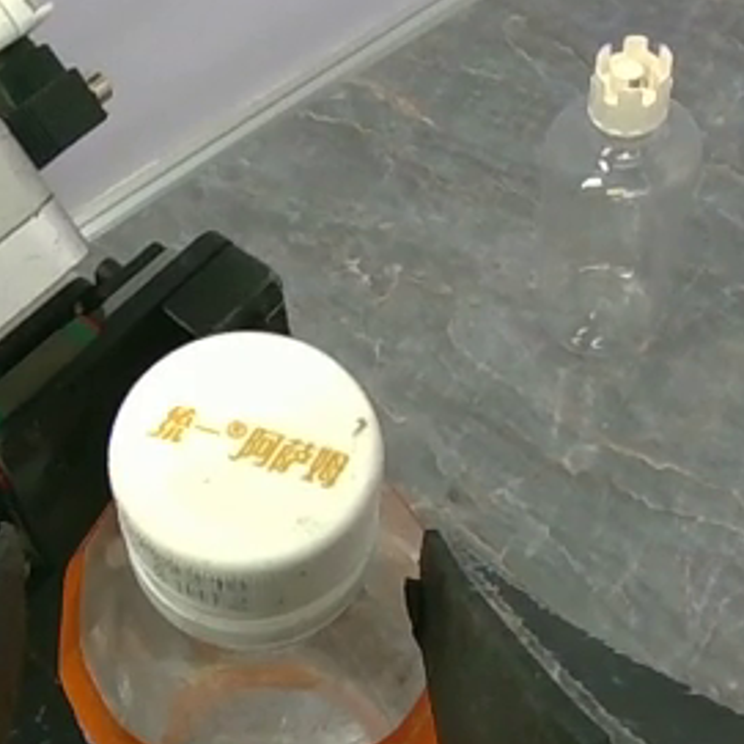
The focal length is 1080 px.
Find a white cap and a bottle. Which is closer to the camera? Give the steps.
White cap: pixel (248, 454), depth ≈ 11.4 cm
Bottle: pixel (619, 157), depth ≈ 46.4 cm
Compare the depths: 11.4 < 46.4
Closer to the camera: white cap
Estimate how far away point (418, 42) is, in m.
0.718
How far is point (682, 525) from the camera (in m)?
0.530
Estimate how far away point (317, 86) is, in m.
0.721
